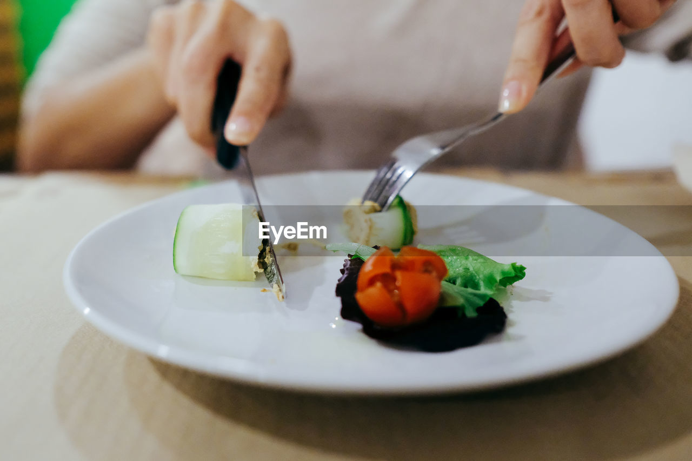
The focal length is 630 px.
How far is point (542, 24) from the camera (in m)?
0.317
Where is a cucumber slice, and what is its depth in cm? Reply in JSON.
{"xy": [217, 242], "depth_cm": 26.6}
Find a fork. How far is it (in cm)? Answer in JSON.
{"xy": [437, 147], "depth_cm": 31.2}
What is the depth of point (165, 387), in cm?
20.5
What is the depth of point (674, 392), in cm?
20.2
